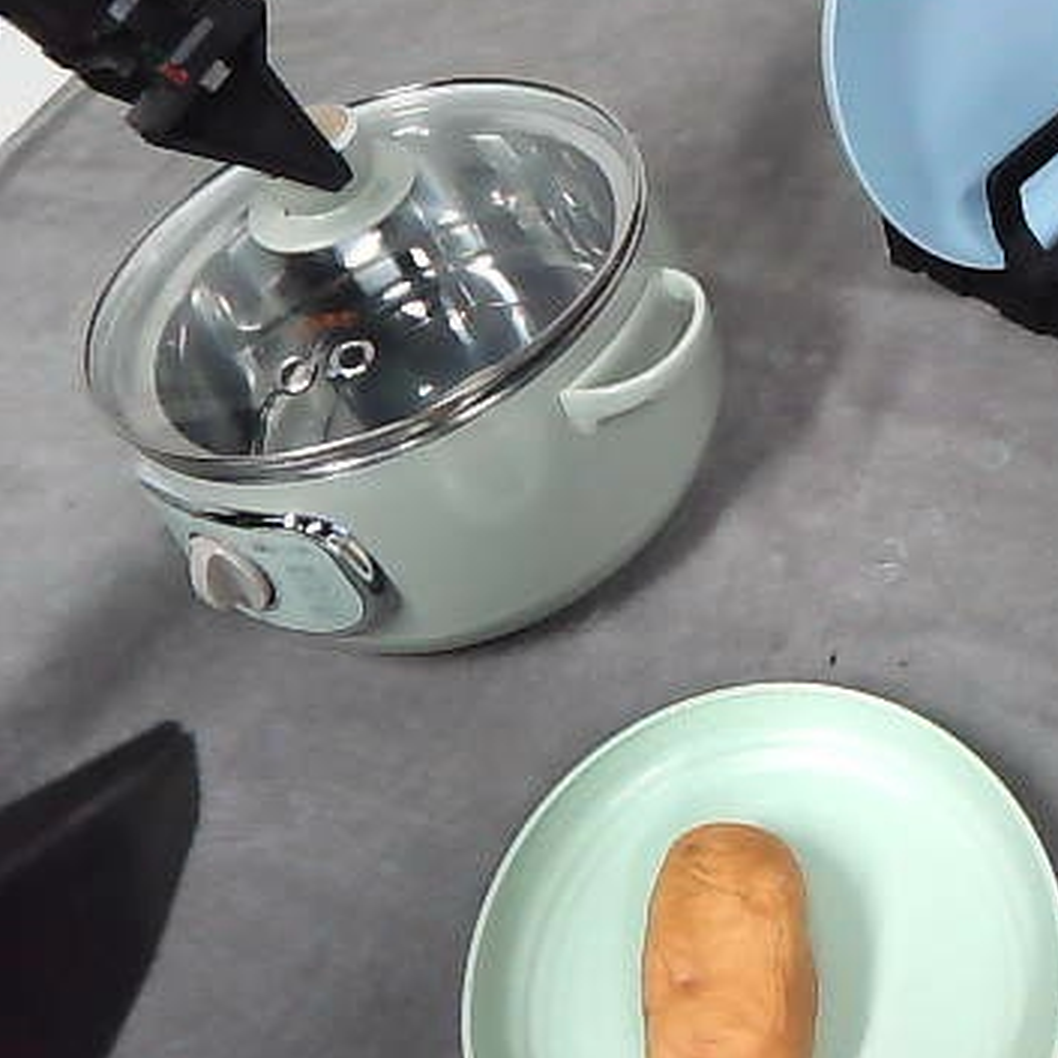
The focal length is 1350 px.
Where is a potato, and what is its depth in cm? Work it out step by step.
Location: (723, 951)
Endpoints: (642, 974), (813, 974)
Size in pixels = 813 - 642 = 171 px
Actual size ~ 5.3 cm
Distance = focal length * actual size / size in pixels = 1350 * 5.3 / 171 = 41.8 cm
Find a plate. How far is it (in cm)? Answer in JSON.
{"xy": [939, 921], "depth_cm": 45.1}
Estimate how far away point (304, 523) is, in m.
0.50
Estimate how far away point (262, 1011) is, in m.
0.50
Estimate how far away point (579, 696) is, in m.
0.56
